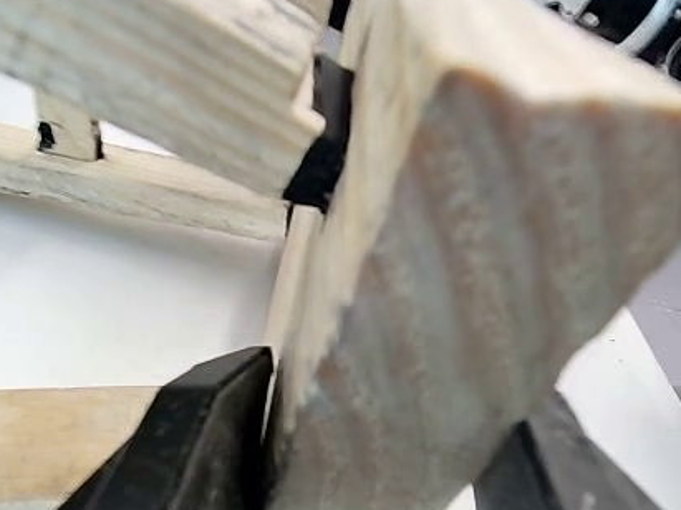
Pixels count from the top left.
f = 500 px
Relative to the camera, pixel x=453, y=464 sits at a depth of 0.063 m.
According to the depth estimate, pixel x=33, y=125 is 0.309 m from the camera.
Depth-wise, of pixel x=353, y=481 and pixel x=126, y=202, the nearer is pixel x=353, y=481.
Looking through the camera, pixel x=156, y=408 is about 0.066 m away.
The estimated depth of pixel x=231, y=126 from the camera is 0.066 m.
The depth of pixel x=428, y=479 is 0.064 m.
